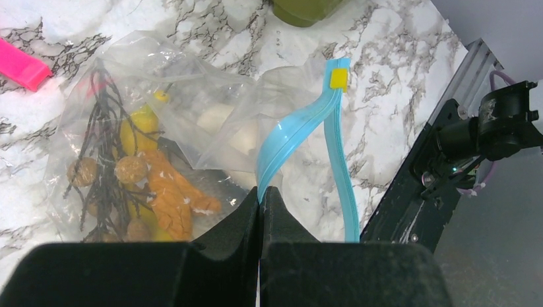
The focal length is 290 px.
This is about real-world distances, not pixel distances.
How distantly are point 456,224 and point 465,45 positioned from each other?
1.380ft

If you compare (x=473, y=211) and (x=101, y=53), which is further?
(x=473, y=211)

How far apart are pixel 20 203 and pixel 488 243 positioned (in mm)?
650

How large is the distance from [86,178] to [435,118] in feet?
1.720

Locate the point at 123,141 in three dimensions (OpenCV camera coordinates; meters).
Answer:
(-0.140, -0.011, 0.271)

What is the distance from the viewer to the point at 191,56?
13.01 inches

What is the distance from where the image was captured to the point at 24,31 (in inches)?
10.58

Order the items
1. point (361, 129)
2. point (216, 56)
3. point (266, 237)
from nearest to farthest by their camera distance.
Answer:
point (266, 237)
point (216, 56)
point (361, 129)

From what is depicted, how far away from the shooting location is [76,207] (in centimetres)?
25.1

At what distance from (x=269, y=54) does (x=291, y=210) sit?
0.205 metres

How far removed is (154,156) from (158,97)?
68 mm

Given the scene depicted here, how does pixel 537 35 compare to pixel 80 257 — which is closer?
pixel 80 257

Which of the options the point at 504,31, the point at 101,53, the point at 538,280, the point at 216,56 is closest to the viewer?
the point at 101,53

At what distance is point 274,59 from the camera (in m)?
0.381

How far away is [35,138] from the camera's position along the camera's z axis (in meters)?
0.255

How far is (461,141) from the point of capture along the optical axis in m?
0.436

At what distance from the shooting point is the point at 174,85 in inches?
12.33

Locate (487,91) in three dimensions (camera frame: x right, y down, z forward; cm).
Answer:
(45.5, -13.0, 58.9)

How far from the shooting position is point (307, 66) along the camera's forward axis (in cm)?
40.0

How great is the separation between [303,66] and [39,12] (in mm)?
293

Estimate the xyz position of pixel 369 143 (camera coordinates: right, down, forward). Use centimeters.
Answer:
(14.5, -1.5, 42.1)

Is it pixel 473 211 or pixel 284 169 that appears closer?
pixel 284 169

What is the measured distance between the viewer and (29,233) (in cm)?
23.9
